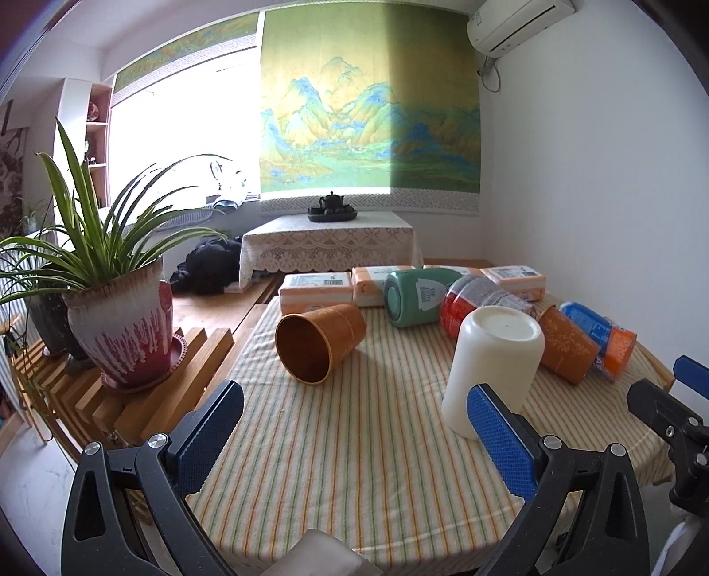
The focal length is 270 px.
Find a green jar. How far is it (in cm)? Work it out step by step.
Pixel: (414, 297)
Edges: (420, 267), (427, 323)
Size in pixels = sqrt((427 - 420)**2 + (323 - 267)**2) = 56 px
Actual size ~ 7.5 cm
Distance from the camera = focal length * actual size / size in pixels = 270 * 7.5 / 56 = 36.2 cm
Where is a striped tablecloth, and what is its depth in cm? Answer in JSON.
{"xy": [355, 443], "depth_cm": 20.3}
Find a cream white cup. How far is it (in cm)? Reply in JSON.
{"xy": [492, 363], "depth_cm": 17.0}
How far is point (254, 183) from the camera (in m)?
1.615
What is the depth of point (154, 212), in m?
0.241
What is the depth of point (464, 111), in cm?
138.0
